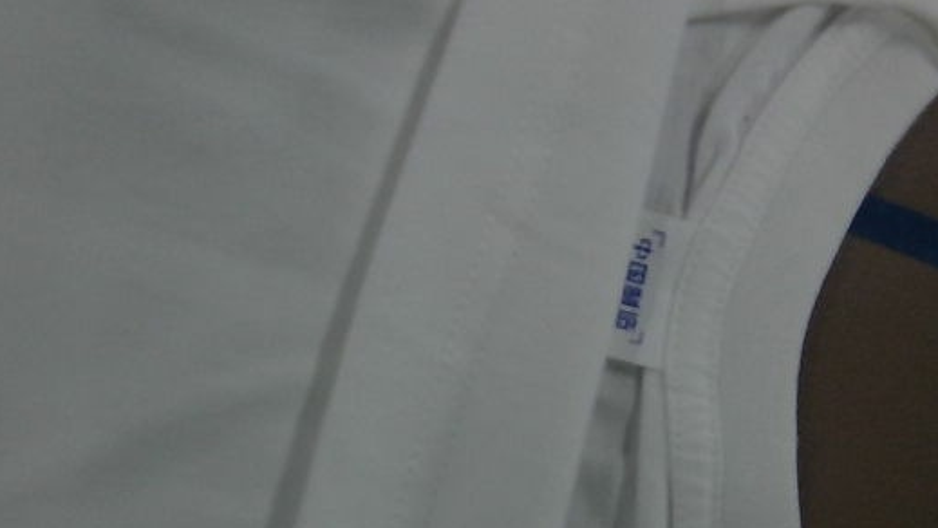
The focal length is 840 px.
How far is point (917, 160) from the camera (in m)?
0.18
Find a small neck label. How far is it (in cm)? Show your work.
Location: (658, 245)
Edge pixels: (633, 364), (665, 216)
Apparent size = √((665 - 633)² + (364 - 216)²) = 151 px
Real size ≈ 3.0 cm
Distance from the camera = focal length × real size / apparent size = 840 × 3.0 / 151 = 16.7 cm
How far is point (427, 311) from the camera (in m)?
0.15
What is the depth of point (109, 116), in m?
0.14
